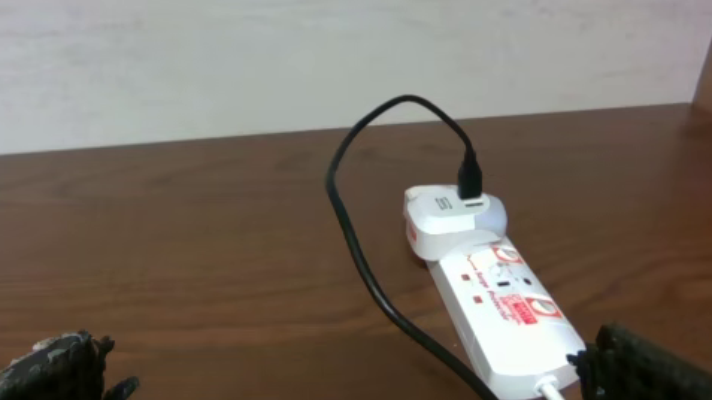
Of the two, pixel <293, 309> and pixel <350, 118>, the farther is pixel <350, 118>.
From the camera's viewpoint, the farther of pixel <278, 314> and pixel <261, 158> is pixel <261, 158>.
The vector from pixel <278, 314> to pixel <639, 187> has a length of 36.6 cm.
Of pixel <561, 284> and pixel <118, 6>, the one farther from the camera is pixel <118, 6>.
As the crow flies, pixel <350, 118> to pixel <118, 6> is 29.2 cm.
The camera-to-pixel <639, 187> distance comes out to 47.4 cm.
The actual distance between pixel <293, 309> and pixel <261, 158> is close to 25.1 cm.
